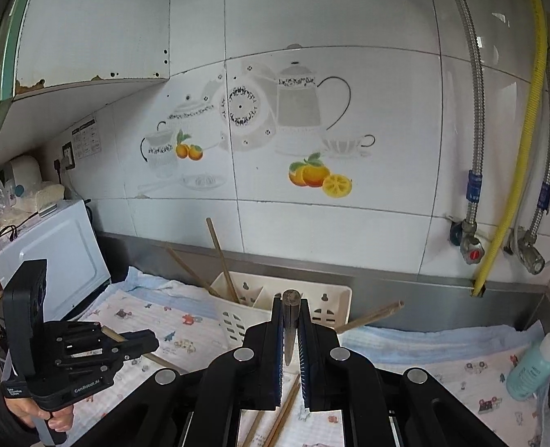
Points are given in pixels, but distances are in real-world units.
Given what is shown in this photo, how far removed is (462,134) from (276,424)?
1.594 ft

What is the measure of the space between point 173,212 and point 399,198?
0.441 meters

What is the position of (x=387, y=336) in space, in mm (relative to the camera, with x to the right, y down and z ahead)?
(203, 203, 391)

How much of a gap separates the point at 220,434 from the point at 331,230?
1.260 ft

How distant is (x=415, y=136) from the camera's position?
0.302 meters

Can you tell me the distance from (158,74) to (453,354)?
0.727 meters

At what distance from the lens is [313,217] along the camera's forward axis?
411mm

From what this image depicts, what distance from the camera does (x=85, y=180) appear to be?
0.608m

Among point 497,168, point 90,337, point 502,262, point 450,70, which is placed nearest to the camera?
point 90,337

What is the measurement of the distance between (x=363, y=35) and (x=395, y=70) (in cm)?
6.8

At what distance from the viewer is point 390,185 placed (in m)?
0.345

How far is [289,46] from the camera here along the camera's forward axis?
1.017 feet

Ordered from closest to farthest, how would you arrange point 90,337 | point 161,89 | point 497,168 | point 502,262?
point 90,337 → point 497,168 → point 502,262 → point 161,89

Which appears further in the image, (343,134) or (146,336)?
(343,134)

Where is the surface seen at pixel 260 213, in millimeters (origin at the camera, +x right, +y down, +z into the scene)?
(-26, -17, 443)

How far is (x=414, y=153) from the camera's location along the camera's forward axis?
1.026 ft

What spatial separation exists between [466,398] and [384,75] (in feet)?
1.645

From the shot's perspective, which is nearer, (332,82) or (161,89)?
(332,82)

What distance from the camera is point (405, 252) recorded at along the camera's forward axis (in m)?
0.376

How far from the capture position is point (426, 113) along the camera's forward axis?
283 millimetres

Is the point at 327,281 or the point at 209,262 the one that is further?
the point at 209,262

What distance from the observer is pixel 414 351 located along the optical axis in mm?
349

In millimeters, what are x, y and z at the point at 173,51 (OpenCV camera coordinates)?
(-193, -325, 366)
